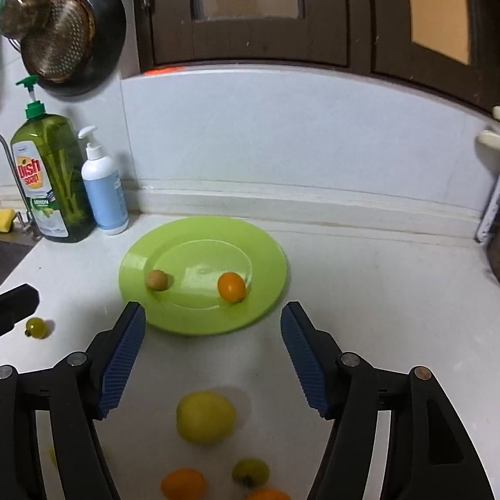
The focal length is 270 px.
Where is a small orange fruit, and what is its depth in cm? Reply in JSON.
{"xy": [232, 286], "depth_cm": 30.0}
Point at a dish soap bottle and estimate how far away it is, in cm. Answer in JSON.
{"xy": [48, 159], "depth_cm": 34.2}
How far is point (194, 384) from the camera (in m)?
0.236
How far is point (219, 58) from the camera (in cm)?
38.4
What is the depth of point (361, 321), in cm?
27.8
